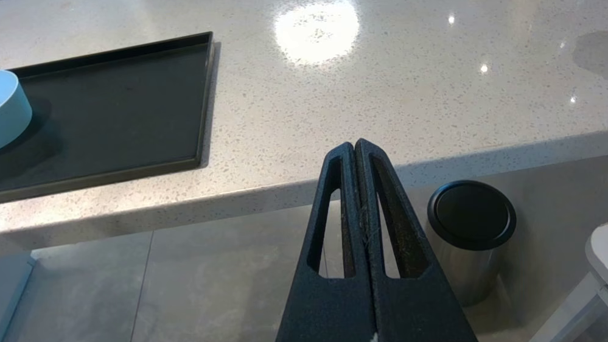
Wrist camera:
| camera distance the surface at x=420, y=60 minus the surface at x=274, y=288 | -28.0 in |
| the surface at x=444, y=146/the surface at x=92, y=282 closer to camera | the surface at x=444, y=146 |
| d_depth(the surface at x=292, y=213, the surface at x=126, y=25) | 27.8 in |
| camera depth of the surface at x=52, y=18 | 27.4 in |
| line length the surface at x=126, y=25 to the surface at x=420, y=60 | 18.3 in |
